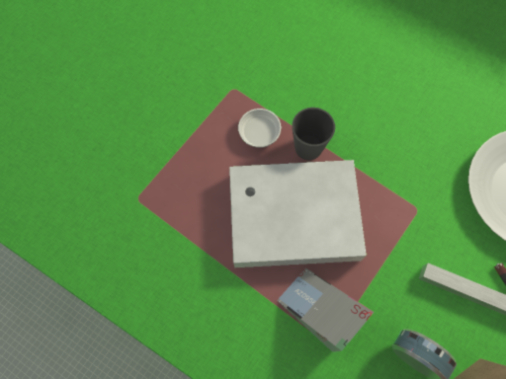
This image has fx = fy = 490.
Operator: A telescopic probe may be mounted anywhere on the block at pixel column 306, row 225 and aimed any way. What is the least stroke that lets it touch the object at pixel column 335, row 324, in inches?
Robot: 0.3
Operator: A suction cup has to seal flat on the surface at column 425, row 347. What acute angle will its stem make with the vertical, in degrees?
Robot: 18
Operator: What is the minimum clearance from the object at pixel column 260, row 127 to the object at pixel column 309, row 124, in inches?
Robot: 1.1
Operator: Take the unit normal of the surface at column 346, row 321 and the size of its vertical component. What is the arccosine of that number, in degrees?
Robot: 37
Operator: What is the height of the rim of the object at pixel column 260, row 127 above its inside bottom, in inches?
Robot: 0.6
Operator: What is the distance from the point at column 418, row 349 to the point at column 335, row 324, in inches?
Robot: 4.6
